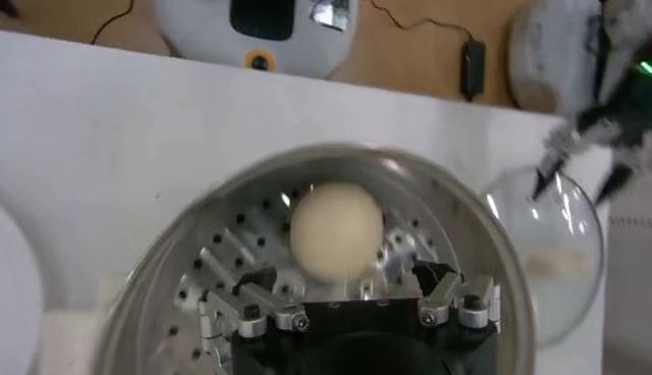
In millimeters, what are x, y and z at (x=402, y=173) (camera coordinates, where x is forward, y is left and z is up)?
(283, -61, 15)

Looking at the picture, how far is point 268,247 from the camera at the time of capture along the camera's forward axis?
10.51 inches

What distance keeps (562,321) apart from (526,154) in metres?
0.272

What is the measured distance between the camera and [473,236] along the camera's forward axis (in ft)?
0.969

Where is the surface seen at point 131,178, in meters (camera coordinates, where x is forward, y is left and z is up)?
(0.373, 0.220, 0.014)

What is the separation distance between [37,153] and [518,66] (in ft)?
5.569

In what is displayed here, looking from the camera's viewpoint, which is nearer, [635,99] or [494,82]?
[635,99]

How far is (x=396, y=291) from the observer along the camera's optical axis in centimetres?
30.3

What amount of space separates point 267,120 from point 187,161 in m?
0.105

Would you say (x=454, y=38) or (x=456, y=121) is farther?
(x=454, y=38)

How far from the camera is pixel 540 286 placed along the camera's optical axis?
52.2 centimetres

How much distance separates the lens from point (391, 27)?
134.5cm

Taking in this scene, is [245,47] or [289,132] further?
[245,47]

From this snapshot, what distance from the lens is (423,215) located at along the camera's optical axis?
1.007 ft

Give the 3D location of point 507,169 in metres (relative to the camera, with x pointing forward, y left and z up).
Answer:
(0.530, -0.281, 0.034)

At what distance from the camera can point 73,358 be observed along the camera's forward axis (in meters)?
0.191

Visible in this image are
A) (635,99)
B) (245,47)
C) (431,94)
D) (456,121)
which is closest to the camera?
(635,99)

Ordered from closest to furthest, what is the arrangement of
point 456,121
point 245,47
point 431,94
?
1. point 456,121
2. point 245,47
3. point 431,94

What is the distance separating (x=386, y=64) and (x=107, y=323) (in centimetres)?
133.6

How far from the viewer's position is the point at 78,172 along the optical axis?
35.8 centimetres

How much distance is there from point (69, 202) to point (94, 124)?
0.284ft

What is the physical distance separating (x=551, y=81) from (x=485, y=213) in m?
1.500

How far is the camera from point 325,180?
0.906 ft
